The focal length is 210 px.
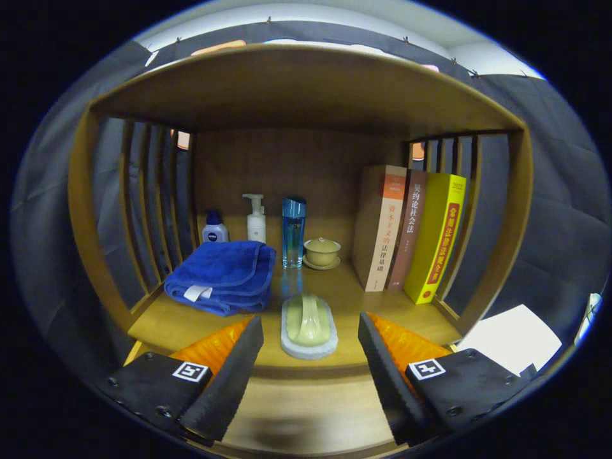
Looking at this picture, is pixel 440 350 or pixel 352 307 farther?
pixel 352 307

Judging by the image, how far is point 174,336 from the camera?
0.779 ft

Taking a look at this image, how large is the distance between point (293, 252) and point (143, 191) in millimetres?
374

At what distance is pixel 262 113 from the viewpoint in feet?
1.13

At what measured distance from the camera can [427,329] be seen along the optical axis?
27.9 cm

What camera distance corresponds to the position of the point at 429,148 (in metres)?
0.39

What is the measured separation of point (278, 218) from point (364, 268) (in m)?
0.26

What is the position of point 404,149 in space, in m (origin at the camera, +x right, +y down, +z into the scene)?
(0.271, -0.258, 0.493)

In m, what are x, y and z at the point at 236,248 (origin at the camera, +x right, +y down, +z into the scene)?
(-0.140, 0.044, 0.402)

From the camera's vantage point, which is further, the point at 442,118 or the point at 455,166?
the point at 455,166

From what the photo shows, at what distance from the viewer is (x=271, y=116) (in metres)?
0.37

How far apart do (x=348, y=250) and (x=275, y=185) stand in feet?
0.93

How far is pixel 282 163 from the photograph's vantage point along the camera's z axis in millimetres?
497

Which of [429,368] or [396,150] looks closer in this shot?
[429,368]

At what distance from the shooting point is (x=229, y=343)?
0.321 ft

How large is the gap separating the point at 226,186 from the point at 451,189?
504mm

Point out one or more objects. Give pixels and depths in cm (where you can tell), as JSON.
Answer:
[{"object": "shelf board", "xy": [303, 89], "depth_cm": 23.1}, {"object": "white pump bottle", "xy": [255, 220], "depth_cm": 49.4}, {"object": "folded blue towel", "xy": [223, 274], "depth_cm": 33.8}, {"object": "white sheet", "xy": [510, 344]}, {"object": "wooden countertop", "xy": [182, 322], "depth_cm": 27.4}, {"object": "light grey dish", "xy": [308, 349], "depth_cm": 22.7}]

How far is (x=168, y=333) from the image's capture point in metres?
0.24
